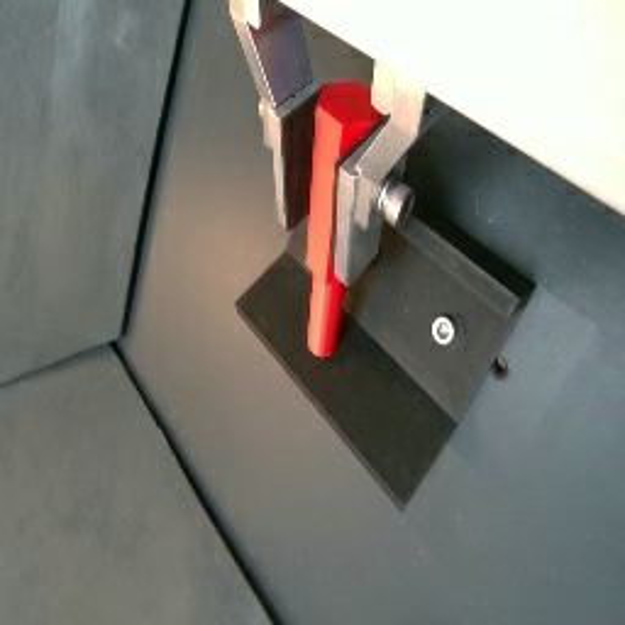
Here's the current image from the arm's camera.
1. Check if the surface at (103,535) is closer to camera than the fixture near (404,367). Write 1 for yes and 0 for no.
0
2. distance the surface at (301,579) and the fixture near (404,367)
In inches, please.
5.5 in
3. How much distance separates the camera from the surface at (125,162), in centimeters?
30.4 cm
